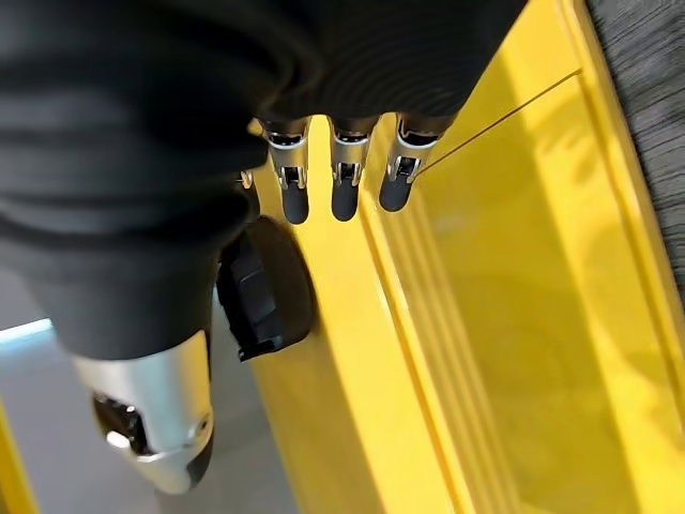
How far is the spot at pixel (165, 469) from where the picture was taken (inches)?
The spot at pixel (165, 469) has a depth from the camera of 4.1 inches.

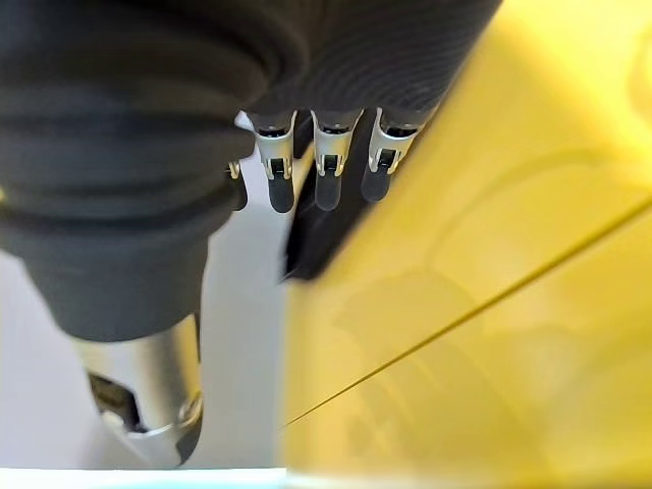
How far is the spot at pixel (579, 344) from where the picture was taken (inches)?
The spot at pixel (579, 344) has a depth from the camera of 7.4 inches.

